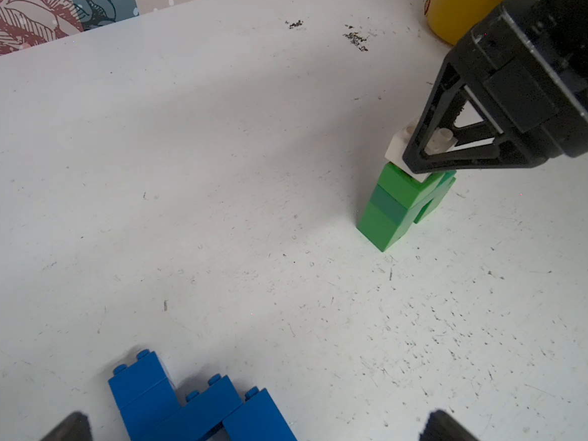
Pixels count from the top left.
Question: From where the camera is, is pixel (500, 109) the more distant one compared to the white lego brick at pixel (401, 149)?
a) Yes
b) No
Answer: b

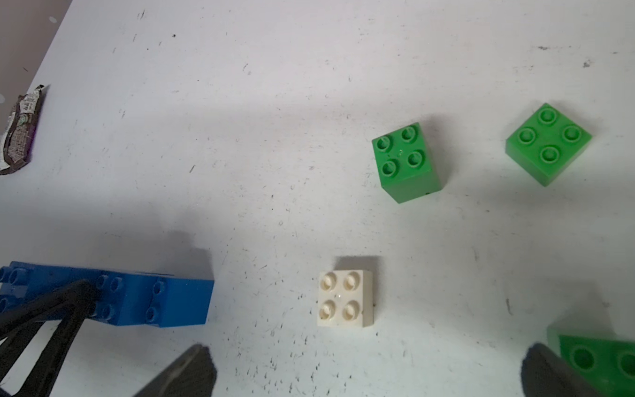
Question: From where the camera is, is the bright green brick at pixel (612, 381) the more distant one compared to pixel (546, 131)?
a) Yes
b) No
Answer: b

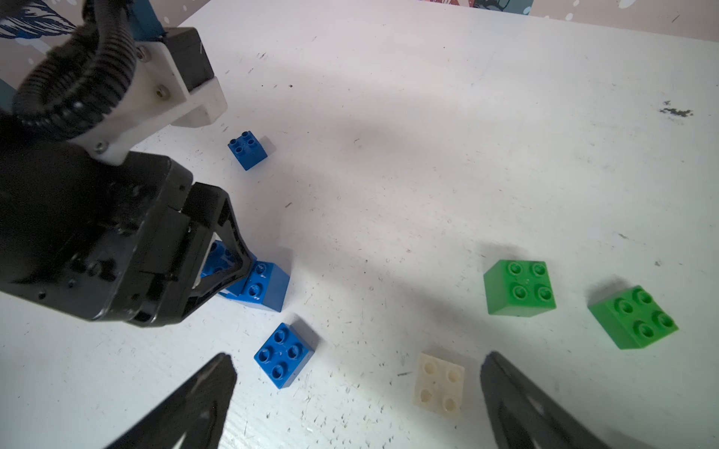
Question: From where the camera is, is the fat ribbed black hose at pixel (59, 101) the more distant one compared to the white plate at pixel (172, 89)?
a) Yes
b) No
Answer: b

